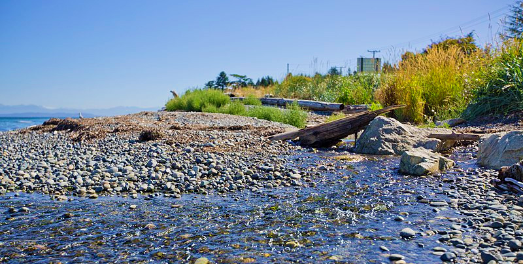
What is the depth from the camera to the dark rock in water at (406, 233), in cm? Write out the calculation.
Opposite edges: (399, 233), (416, 233)
Actual span across the line of sight: about 12.3 cm
Apparent span = 416 - 399 = 17 px
Focal length: about 370 px
Distance from the camera = focal length * actual span / apparent span = 370 * 12.3 / 17 = 267.7 cm
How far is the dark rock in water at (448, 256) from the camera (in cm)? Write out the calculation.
Opposite edges: (440, 256), (456, 257)
Actual span across the line of sight: about 9.9 cm
Apparent span = sqrt((456 - 440)^2 + (257 - 256)^2) = 16 px
Distance from the camera = focal length * actual span / apparent span = 370 * 9.9 / 16 = 228.9 cm
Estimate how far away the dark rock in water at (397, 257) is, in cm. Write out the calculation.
Opposite edges: (388, 257), (404, 257)
Actual span across the line of sight: about 10.2 cm
Apparent span = 404 - 388 = 16 px
Distance from the camera = focal length * actual span / apparent span = 370 * 10.2 / 16 = 235.9 cm
